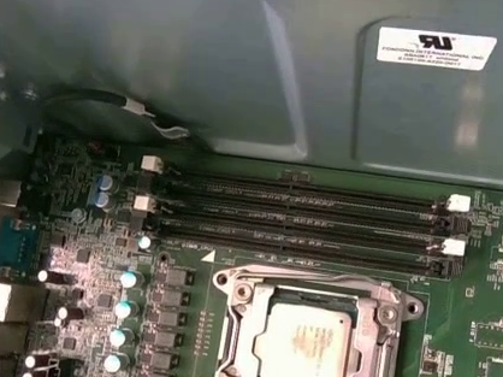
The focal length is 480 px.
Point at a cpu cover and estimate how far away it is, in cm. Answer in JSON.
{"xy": [385, 343], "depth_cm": 22.1}
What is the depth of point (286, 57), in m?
0.15
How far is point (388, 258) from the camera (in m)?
0.23
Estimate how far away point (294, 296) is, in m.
0.23
